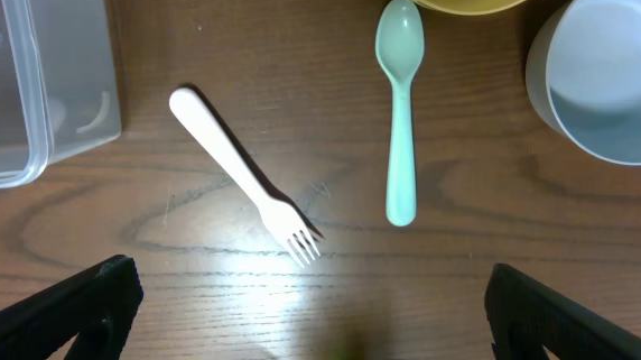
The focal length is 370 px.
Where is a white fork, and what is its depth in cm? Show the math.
Location: (281, 219)
Endpoints: (174, 93), (314, 258)
Size in the image = √((314 - 174)² + (258 - 93)²) = 216 px
True size ≈ 16.3 cm
Depth = focal length × true size / size in the image = 370 × 16.3 / 216 = 27.9 cm
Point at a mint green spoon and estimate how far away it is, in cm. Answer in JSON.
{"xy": [401, 38], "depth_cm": 24.7}
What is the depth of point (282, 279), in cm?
29.0
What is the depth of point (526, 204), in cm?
27.3
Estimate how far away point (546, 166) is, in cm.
26.7
